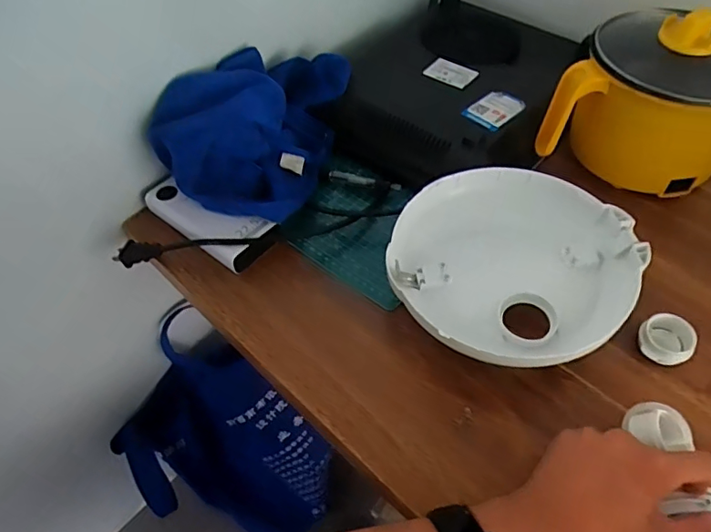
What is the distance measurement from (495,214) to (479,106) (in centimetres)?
15.4

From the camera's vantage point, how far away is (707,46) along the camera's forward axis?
1.627 ft

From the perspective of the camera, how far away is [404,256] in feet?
1.560

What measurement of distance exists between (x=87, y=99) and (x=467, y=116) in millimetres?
371

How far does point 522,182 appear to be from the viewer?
51.5 cm

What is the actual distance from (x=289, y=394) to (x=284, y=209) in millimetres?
195

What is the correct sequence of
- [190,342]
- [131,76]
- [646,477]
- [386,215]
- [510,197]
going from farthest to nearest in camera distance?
1. [190,342]
2. [386,215]
3. [510,197]
4. [131,76]
5. [646,477]

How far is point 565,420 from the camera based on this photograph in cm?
42.3

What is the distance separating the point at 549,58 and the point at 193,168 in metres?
0.465

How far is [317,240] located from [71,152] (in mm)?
241

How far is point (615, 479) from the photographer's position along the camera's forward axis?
337 millimetres

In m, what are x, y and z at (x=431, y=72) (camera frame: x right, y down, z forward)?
(0.090, -0.230, 0.631)

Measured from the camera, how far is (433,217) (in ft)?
1.633

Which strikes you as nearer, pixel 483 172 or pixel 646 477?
pixel 646 477

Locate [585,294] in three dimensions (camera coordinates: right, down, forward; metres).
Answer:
(0.200, 0.025, 0.462)

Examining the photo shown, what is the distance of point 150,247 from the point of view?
0.541 metres

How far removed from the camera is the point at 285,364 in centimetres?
46.2

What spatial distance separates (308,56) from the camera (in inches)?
24.83

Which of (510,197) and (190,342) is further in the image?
(190,342)

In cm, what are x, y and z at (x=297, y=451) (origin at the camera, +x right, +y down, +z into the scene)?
(-10.2, 32.7, 93.6)

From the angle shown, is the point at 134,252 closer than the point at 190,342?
Yes

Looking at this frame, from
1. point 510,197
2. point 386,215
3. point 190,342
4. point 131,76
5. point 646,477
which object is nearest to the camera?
point 646,477

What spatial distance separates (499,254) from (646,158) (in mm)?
207
